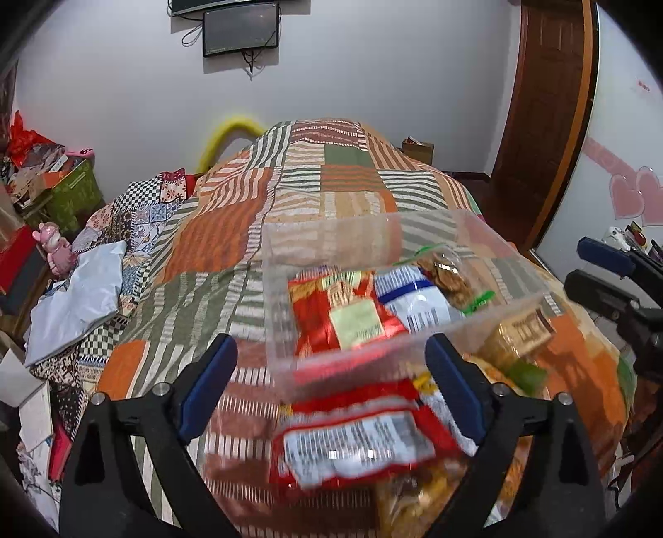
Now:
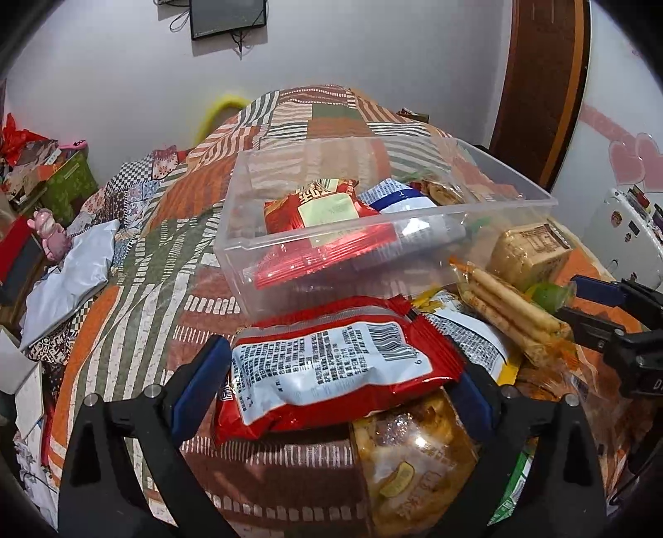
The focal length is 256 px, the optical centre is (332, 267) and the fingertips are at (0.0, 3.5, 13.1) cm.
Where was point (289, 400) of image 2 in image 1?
[339, 475]
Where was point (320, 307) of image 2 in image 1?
[349, 393]
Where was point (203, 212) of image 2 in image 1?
[223, 273]
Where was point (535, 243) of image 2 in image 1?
[524, 332]
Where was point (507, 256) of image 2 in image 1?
[498, 347]
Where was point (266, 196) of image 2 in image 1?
[286, 263]
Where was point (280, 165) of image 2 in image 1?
[298, 227]
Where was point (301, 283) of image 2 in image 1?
[333, 378]
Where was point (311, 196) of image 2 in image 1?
[339, 301]
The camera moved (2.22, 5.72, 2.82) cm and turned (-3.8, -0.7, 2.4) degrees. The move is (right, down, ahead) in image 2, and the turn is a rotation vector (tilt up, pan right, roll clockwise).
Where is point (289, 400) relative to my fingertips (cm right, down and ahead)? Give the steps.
In image 1: (339, 475)
Lens distortion: too large to triangulate
Depth ≈ 8.7 cm
Right of the camera ≈ -1.6 cm
Down from the camera ≈ 5.1 cm
From the fingertips = (right, down, depth) - fingertips = (-1.6, 5.1, 8.7) - (0.0, 3.5, 13.1) = (-1.6, 1.6, -4.4) cm
Is that point where the fingertips would close? maybe
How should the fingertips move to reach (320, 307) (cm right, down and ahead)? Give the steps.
In image 1: (349, 393)
Lens distortion: too large to triangulate
Depth ≈ 13.9 cm
Right of the camera = (x - centre x) * depth / focal length = (320 - 332) * 13.9 / 256 = -0.7 cm
Down from the camera = (y - centre y) * depth / focal length = (307 - 267) * 13.9 / 256 = 2.2 cm
From the fingertips = (right, down, depth) - fingertips = (-0.7, 2.2, 13.9) - (0.0, 3.5, 13.1) = (-0.7, -1.3, 0.8) cm
Is that point where the fingertips would close? maybe
